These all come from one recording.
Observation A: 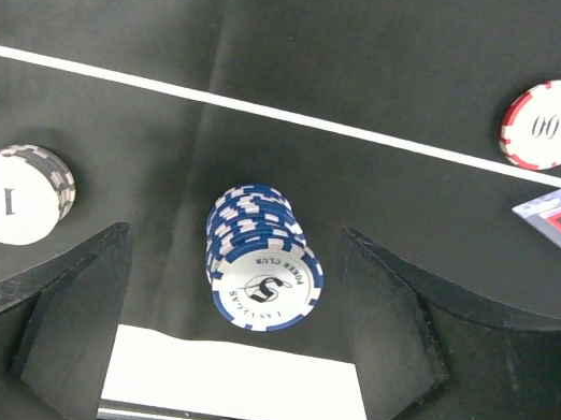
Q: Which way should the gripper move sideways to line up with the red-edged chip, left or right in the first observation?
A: Right.
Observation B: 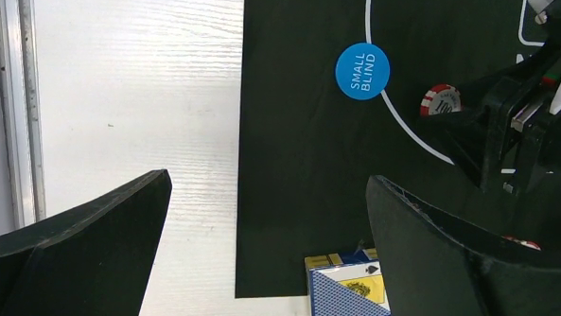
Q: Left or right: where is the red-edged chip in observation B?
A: Right.
